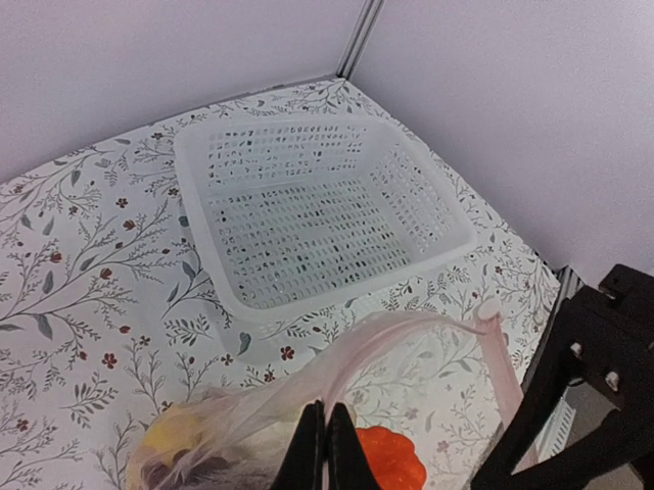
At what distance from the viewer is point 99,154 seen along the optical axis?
17.44 inches

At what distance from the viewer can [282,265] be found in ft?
1.442

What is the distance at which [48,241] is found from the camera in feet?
1.131

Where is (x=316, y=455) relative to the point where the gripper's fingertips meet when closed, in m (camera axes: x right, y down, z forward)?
(-0.002, -0.004, -0.026)

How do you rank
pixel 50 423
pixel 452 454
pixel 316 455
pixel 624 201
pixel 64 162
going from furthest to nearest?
pixel 624 201 → pixel 64 162 → pixel 452 454 → pixel 50 423 → pixel 316 455

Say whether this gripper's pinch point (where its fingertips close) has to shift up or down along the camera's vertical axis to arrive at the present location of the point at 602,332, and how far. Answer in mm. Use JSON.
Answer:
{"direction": "up", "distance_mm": 21}

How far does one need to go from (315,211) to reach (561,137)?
0.523m

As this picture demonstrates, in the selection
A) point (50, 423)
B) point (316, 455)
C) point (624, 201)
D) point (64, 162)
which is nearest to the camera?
point (316, 455)

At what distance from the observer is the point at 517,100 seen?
0.600 metres

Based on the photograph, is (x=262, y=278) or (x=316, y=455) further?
(x=262, y=278)

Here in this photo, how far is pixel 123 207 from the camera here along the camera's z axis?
41.0 cm

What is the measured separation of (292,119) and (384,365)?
0.343 metres

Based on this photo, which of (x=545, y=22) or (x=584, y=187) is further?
(x=584, y=187)

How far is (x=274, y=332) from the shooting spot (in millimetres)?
388

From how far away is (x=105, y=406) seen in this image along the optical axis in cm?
27.6

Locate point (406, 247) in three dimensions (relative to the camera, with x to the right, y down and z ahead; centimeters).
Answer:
(12.7, 1.1, 52.7)

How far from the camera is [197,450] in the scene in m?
0.231

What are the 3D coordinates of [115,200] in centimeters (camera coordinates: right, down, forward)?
(-28.0, -5.4, 41.1)

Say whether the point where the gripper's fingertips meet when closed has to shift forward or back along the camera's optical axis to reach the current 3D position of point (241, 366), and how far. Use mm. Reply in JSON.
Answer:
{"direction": "forward", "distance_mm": 259}

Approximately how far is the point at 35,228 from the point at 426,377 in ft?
1.771

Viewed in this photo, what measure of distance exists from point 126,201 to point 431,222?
43.0cm

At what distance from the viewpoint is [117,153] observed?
45.4 centimetres

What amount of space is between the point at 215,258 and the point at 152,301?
0.123 metres

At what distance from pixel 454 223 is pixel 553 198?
0.369 meters

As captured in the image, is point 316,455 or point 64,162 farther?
point 64,162

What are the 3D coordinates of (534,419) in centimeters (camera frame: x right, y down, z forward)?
(7.6, 6.4, 9.8)

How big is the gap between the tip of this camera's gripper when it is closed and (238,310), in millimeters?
201
